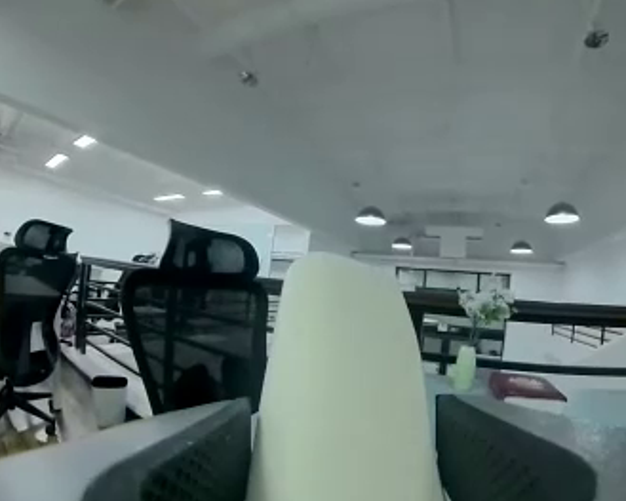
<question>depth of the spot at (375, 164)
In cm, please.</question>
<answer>About 485.4 centimeters</answer>
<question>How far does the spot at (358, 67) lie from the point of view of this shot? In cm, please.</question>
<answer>About 291.9 centimeters</answer>
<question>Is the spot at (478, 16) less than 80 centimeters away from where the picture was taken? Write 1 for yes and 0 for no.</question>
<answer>0</answer>
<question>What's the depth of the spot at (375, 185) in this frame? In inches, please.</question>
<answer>About 218.0 inches</answer>
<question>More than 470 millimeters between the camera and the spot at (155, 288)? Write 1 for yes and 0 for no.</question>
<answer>1</answer>
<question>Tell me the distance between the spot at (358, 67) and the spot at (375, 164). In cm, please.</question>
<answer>About 210.3 centimeters</answer>
